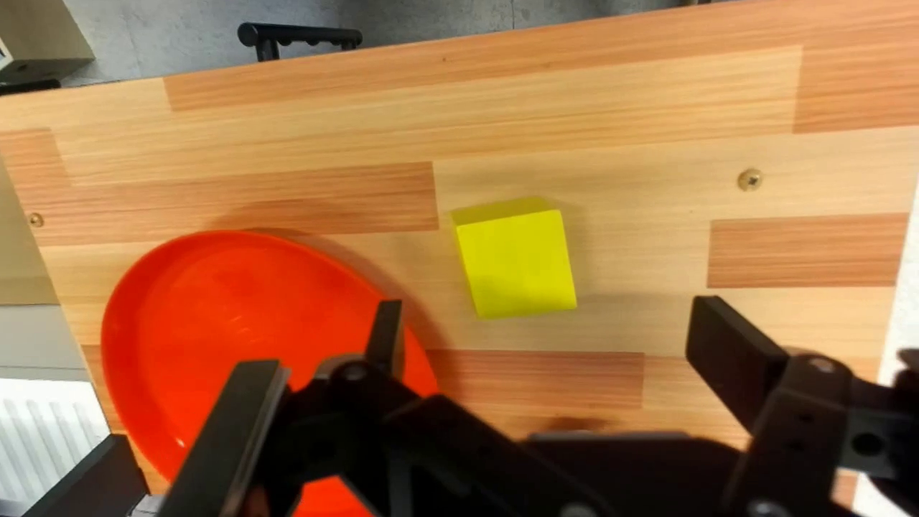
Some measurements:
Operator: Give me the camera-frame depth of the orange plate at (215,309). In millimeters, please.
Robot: Depth: 270 millimeters.
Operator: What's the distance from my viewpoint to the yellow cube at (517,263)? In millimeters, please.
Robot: Approximately 199 millimeters.
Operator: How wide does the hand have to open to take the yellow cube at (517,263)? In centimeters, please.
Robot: Somewhere near 4.0 centimeters.
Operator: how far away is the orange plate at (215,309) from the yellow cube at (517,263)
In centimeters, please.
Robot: approx 16.5 centimeters
